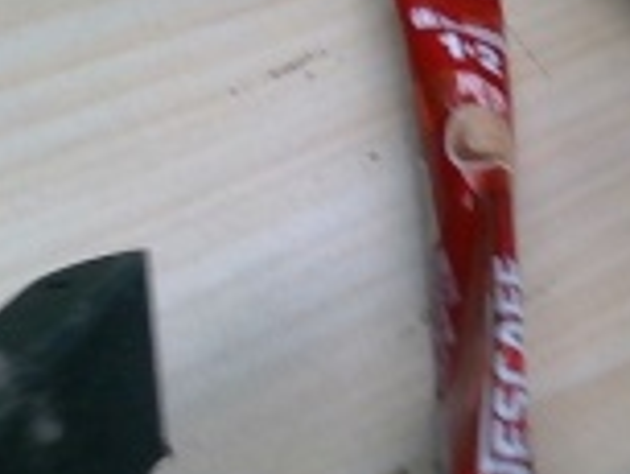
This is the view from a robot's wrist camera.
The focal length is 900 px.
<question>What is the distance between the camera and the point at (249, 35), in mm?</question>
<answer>184 millimetres</answer>
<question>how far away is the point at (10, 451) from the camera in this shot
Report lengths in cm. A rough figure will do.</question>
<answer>7 centimetres</answer>
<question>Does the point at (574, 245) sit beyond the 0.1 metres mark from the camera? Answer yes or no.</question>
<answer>yes</answer>
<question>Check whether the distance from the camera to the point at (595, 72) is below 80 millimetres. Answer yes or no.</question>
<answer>no</answer>
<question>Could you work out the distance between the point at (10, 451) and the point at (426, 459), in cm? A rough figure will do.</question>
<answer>8 centimetres</answer>
